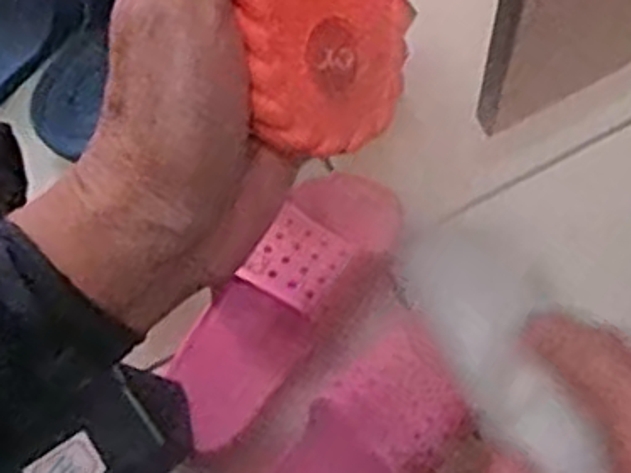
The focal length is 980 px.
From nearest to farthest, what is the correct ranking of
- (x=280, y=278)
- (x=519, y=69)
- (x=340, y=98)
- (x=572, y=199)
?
(x=340, y=98)
(x=519, y=69)
(x=280, y=278)
(x=572, y=199)

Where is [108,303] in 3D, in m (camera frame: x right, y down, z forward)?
(-0.065, 0.021, 0.315)

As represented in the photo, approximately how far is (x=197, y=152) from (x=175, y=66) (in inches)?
1.09

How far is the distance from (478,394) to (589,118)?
55.0 cm

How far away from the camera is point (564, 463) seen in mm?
285

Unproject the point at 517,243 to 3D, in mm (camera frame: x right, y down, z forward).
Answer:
(167, 6, 802)

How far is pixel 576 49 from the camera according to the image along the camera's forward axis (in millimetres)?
609

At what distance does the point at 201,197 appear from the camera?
0.31m

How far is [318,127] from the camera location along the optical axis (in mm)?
315

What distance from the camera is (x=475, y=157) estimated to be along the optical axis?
812mm

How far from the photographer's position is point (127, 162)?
0.970ft

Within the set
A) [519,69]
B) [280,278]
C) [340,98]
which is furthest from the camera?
[280,278]

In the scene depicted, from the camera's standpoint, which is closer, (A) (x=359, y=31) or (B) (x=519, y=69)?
(A) (x=359, y=31)

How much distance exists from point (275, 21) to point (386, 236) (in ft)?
1.48

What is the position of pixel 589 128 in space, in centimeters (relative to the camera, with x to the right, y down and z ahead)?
(22.7, -8.9, 80.1)

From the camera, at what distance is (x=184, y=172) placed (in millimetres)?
297

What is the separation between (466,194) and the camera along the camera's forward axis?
806mm

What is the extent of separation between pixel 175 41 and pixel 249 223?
6.8 cm

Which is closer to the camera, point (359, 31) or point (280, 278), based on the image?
point (359, 31)

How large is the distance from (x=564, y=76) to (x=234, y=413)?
34.4cm

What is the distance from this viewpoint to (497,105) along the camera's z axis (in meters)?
0.62

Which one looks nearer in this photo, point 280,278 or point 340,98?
point 340,98

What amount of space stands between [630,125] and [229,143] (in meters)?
0.58
